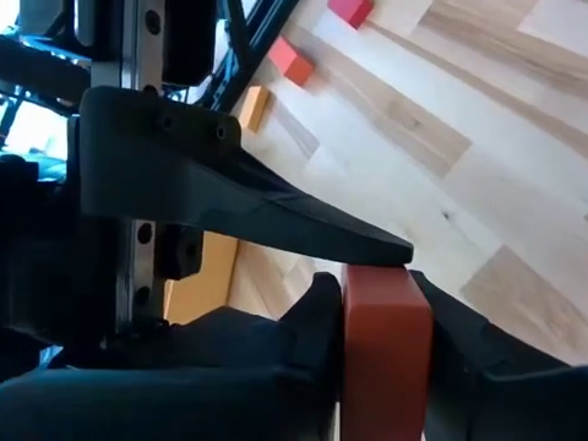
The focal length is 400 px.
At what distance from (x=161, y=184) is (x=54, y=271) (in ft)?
0.141

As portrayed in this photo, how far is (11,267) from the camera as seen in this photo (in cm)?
12.2

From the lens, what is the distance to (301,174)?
442 mm

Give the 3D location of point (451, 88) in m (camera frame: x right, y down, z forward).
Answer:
(0.134, -0.112, 0.326)

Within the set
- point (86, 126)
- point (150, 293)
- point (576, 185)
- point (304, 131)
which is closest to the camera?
point (86, 126)

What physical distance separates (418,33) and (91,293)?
0.362 metres

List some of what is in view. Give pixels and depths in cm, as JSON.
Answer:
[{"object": "red block", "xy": [387, 331], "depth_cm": 7.3}]

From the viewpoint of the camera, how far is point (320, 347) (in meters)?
0.065

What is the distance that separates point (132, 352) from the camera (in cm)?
13.3

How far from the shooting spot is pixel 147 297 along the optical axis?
5.62 inches

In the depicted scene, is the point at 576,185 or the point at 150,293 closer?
the point at 150,293

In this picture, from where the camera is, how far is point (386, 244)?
0.104 m

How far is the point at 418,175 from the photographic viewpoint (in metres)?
0.328

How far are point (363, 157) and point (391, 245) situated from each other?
28.8cm

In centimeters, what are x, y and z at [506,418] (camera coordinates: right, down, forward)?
(2.7, 2.5, 4.7)

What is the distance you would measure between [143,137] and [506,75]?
0.932ft

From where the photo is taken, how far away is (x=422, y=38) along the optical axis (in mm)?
364

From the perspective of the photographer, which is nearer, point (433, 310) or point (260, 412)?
point (260, 412)
